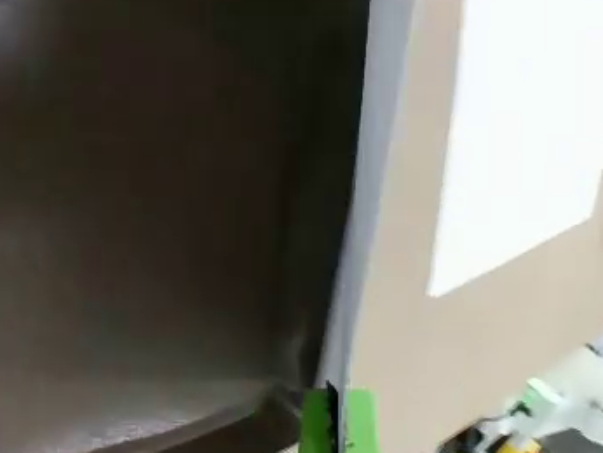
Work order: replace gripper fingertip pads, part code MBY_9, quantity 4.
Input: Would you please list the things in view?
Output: There is a large dark item with a grey edge, a flat white sheet-like item on a beige surface, two green gripper tips, and some blurry clutter.
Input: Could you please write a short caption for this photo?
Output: A close-up from a gripper shows its fingertips at the edge of a dark, smooth surface.
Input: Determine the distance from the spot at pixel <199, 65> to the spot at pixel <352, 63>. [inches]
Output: 2.7
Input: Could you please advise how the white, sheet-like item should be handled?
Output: Gently, without creasing it
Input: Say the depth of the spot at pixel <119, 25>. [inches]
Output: 8.6
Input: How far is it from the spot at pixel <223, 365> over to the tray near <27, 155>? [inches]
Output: 6.4
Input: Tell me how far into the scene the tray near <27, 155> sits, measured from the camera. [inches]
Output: 8.7
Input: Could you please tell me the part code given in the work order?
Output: MBY_9
